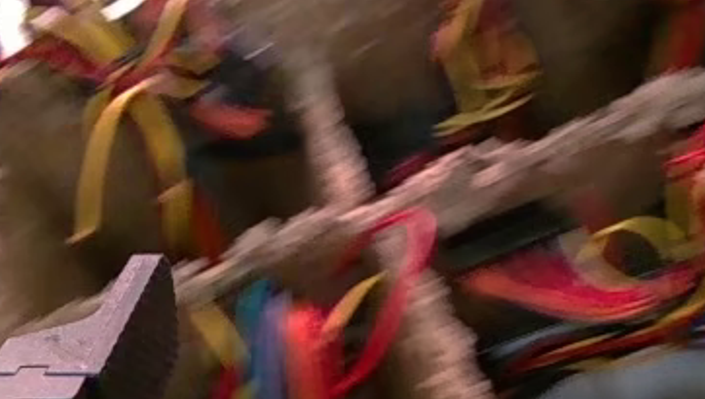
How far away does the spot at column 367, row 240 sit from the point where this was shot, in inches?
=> approximately 10.5 inches
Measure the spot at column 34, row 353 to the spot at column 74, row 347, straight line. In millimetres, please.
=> approximately 5 millimetres
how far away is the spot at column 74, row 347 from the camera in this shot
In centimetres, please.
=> approximately 11.9 centimetres
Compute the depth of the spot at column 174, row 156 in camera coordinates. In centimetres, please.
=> approximately 29.2 centimetres
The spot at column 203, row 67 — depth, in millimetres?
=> approximately 290 millimetres
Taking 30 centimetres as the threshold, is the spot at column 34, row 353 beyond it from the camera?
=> no
